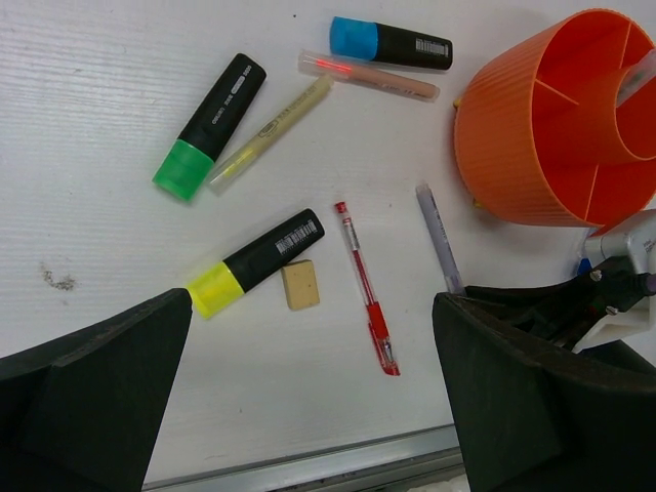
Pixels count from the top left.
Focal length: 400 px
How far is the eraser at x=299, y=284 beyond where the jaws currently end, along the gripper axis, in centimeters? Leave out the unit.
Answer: 8.3
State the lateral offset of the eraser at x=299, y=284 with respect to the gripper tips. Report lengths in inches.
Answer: 0.5 left
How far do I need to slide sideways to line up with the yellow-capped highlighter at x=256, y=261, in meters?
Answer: 0.040 left
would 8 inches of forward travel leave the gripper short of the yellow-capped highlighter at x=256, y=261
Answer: no
